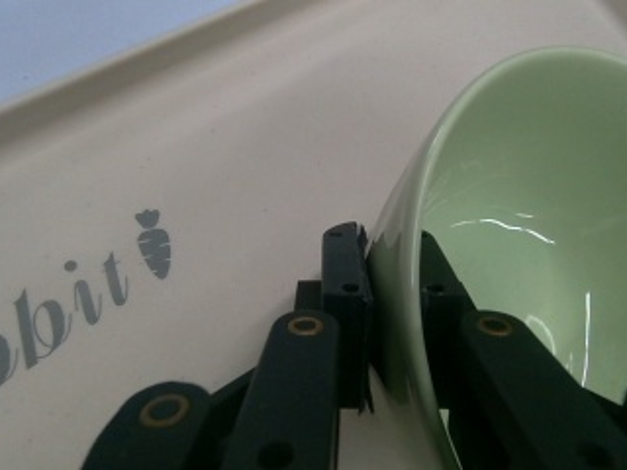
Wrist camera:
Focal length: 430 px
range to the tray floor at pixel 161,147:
5 inches
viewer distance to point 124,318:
4 inches
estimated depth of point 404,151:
6 inches
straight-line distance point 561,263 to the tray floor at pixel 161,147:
5 inches
